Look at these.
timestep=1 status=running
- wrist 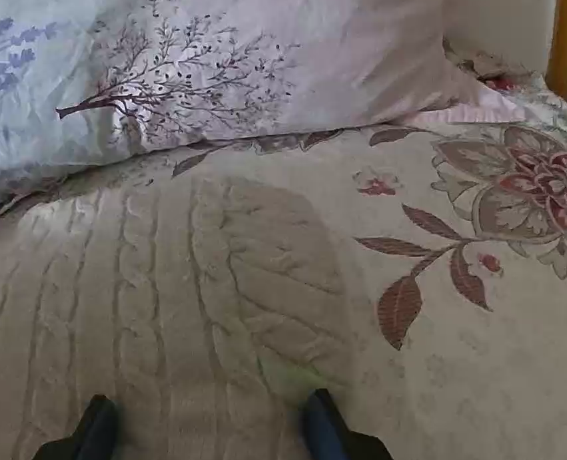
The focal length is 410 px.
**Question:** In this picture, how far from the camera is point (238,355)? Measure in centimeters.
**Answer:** 13.3 centimetres

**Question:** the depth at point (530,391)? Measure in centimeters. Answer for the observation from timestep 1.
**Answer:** 13.6 centimetres

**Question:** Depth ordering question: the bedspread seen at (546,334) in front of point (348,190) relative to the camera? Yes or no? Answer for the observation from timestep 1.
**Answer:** yes

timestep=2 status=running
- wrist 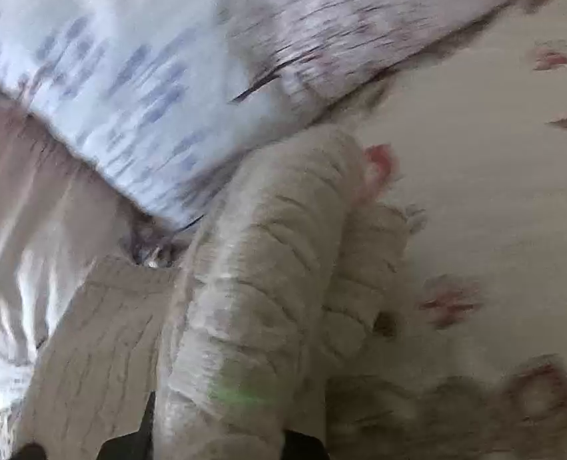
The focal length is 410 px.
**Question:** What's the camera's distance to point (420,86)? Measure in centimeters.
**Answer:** 22.8 centimetres

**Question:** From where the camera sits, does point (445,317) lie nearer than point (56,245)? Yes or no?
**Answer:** yes

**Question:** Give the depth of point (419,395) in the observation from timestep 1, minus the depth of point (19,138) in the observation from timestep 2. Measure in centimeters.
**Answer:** -15.5 centimetres

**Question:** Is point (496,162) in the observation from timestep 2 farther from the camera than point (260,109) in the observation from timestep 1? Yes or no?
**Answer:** no

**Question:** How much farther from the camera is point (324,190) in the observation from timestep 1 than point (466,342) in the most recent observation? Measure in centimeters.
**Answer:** 9.0 centimetres

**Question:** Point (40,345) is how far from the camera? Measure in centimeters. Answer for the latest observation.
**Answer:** 38.4 centimetres

